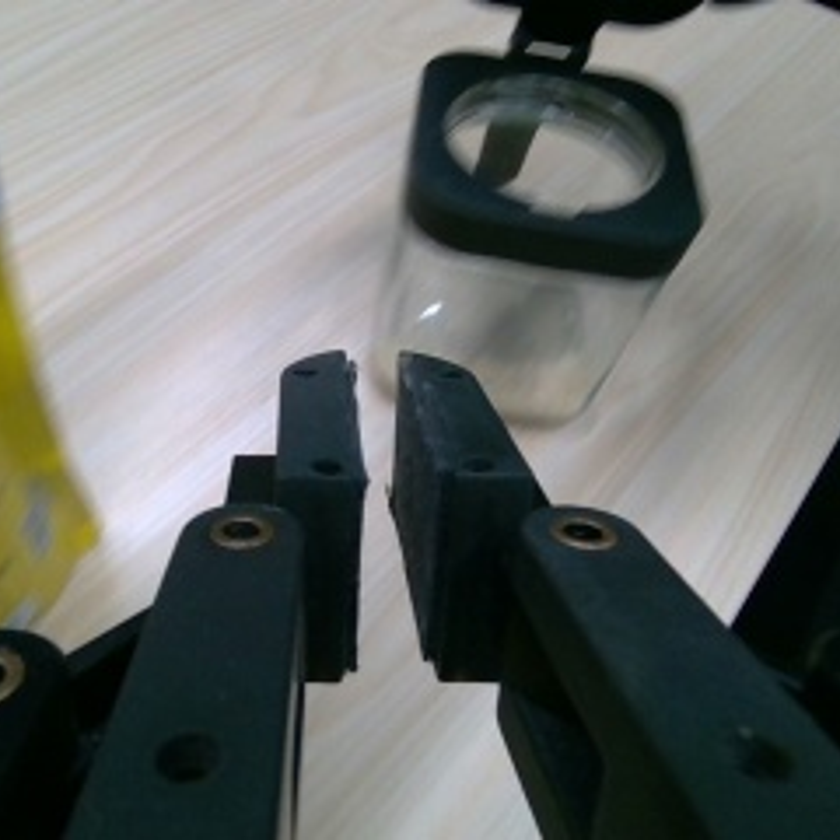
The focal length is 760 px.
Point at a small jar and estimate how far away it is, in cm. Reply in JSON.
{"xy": [551, 218], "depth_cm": 17.8}
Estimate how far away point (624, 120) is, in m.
0.204
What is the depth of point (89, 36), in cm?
35.6
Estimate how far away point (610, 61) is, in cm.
37.9
